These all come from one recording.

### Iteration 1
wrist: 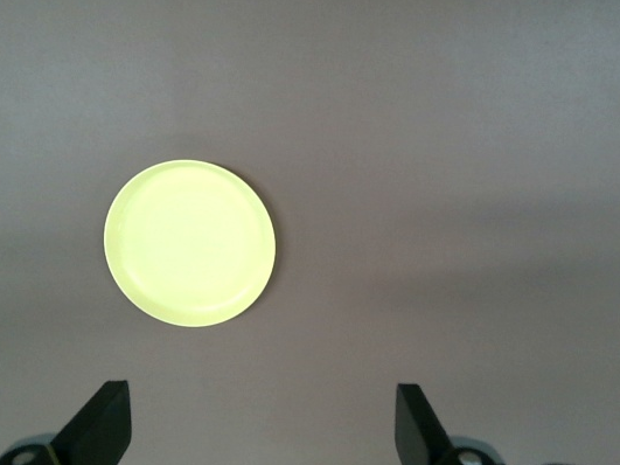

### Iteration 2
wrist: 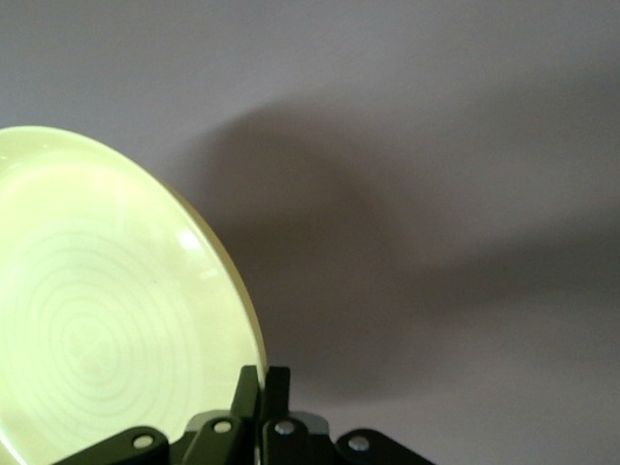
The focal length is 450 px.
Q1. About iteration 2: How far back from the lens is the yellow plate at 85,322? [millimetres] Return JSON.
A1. {"value_mm": 203}

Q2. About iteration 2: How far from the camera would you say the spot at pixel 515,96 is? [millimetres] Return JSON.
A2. {"value_mm": 213}

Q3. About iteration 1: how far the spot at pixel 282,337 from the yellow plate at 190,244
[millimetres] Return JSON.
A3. {"value_mm": 149}

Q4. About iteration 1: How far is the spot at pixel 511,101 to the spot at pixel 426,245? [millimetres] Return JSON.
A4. {"value_mm": 174}

